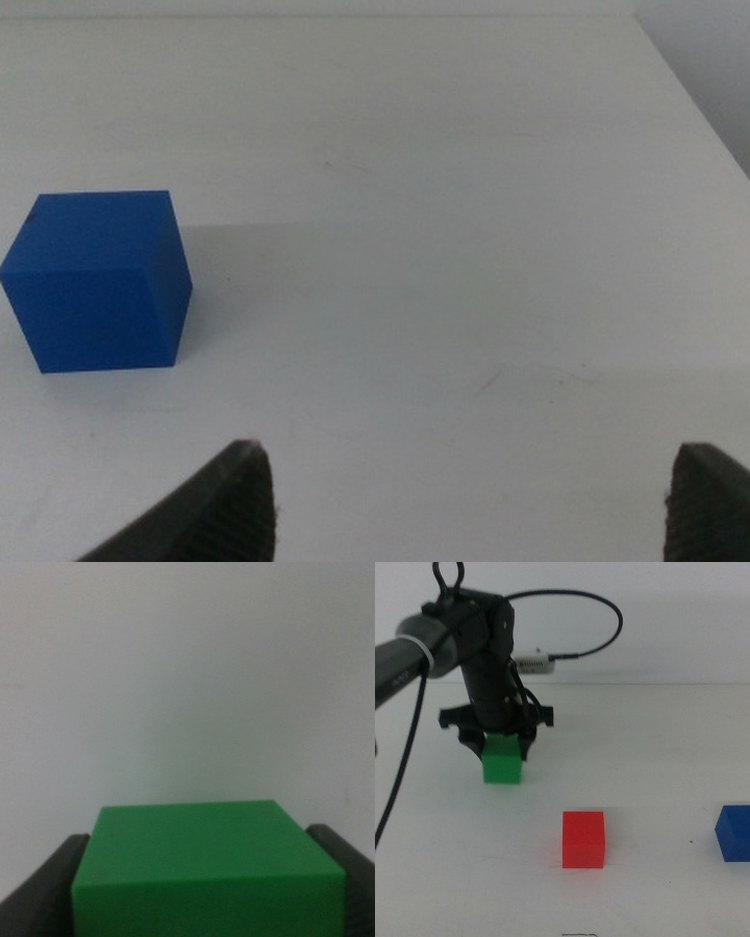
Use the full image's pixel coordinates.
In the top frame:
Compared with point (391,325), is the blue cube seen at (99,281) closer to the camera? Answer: Yes
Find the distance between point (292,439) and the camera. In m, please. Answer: 0.281
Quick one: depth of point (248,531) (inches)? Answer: 4.2
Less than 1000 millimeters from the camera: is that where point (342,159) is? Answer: Yes
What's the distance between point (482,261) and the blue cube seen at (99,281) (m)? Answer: 0.168
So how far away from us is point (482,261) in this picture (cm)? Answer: 35.9
